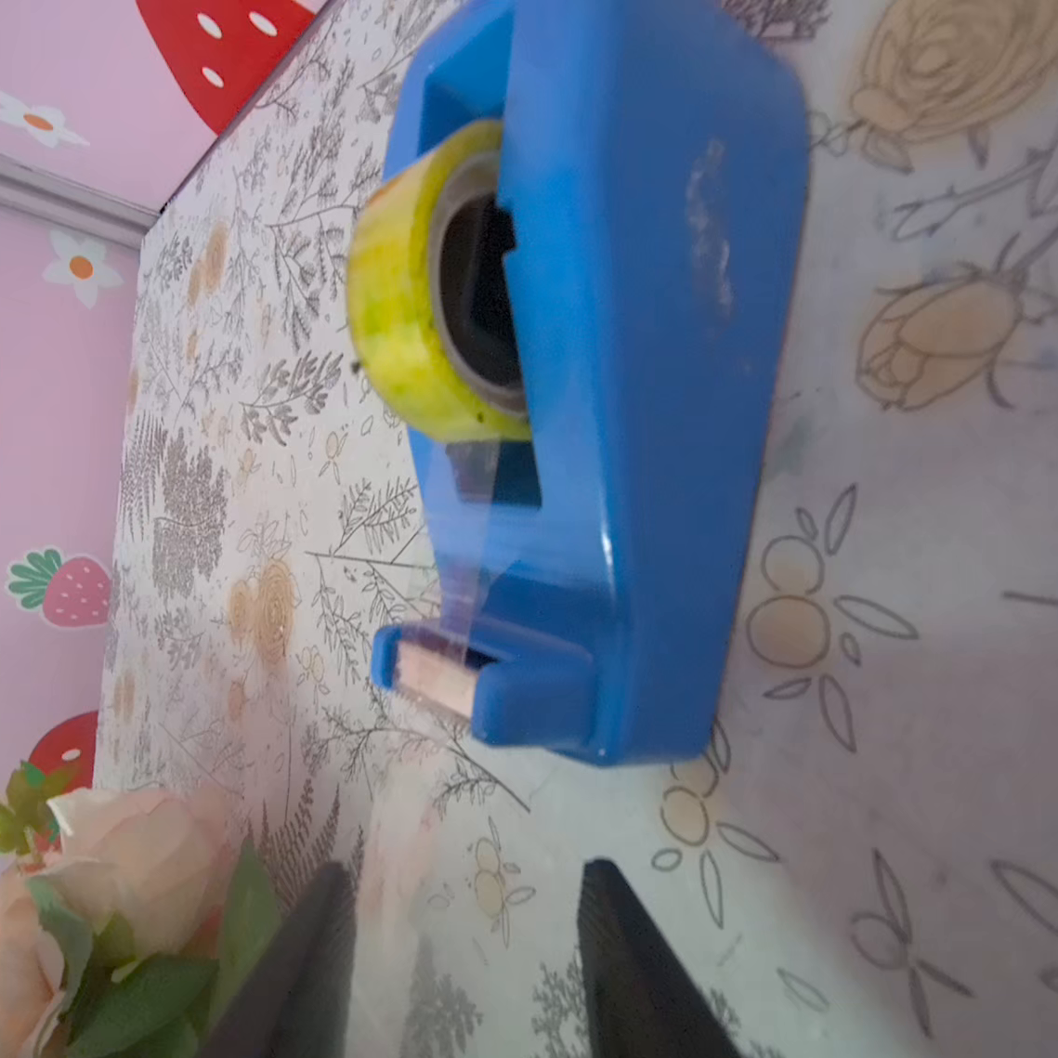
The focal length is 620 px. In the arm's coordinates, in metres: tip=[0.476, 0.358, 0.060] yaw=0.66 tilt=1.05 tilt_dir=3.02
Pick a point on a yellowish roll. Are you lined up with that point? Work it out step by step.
Yellowish roll: pixel (404, 288)
Going straight down, the gripper lands at: (640, 856)
Error right in the picture ≈ 0.013 m, after correcting for the viewing angle (in raw pixels, the point is left of the landing spot)
Error up in the picture ≈ 0.081 m
Picture right, in the arm's axes = (cos(yaw), sin(yaw)) = (cos(0.66), sin(0.66)) = (0.790, 0.613)
Picture up, in the arm's axes = (-sin(yaw), cos(yaw)) = (-0.613, 0.790)
Move = error right × picture right + error up × picture up = 0.013 × (0.790, 0.613) + 0.081 × (-0.613, 0.790) = (-0.039, 0.072) m
New position = tip + move = (0.476, 0.358) + (-0.039, 0.072) = (0.437, 0.430) m
Length of the move = √((-0.039)² + 0.072²) = 0.082 m
Lined up (within 0.02 m)? 0.082 ≥ 0.02, so no
